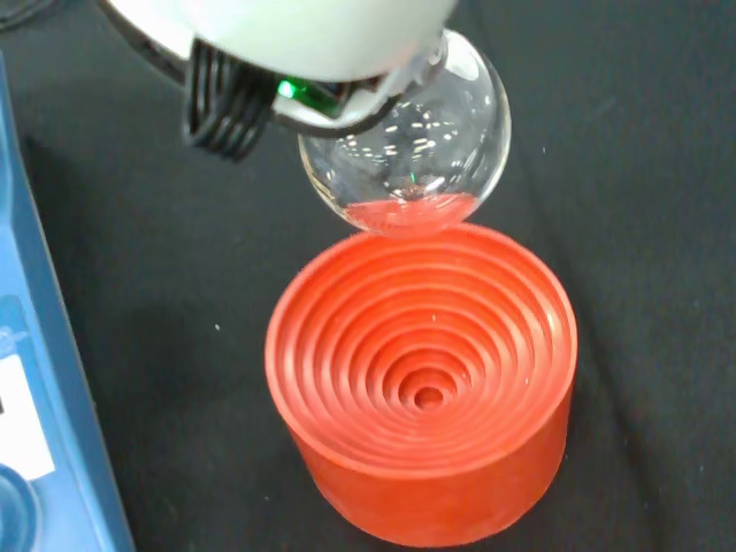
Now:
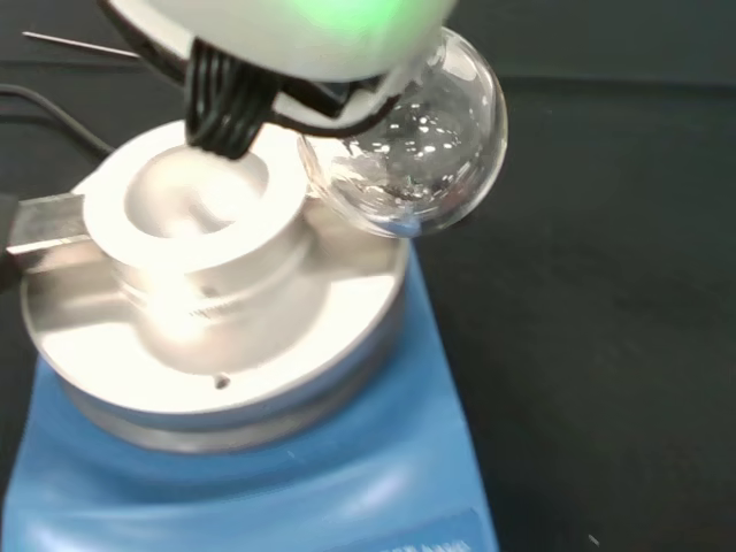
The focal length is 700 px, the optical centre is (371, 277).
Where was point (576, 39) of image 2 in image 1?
out of view
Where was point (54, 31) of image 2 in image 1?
out of view
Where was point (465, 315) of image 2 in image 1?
[100, 166]
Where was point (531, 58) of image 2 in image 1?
out of view
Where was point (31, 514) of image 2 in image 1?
out of view
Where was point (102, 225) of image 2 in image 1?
out of view
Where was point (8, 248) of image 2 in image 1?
out of view
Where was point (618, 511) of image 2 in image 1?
[236, 291]
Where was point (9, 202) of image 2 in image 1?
out of view
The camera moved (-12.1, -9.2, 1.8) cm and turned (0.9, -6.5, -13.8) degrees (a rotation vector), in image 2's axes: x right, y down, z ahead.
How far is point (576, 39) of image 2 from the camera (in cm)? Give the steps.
In image 1: out of view, so can't triangulate
Depth: about 47.8 cm
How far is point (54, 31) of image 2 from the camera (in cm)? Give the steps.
In image 1: out of view, so can't triangulate
Depth: about 49.1 cm
